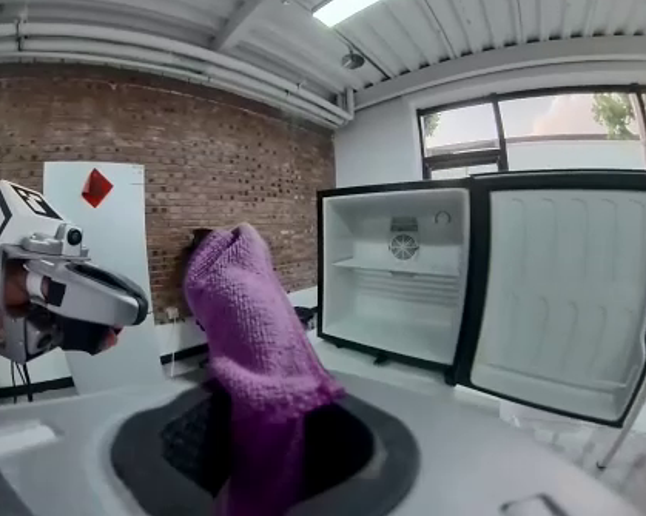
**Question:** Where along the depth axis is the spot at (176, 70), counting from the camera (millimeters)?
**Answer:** about 1274 mm

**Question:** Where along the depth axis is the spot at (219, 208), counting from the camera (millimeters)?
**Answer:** about 1892 mm

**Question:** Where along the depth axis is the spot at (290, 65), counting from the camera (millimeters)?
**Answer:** about 1975 mm

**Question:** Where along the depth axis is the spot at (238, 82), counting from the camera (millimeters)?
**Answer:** about 1650 mm

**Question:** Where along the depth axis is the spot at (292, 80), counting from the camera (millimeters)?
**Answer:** about 2138 mm

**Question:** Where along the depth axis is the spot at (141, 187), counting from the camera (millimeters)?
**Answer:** about 934 mm

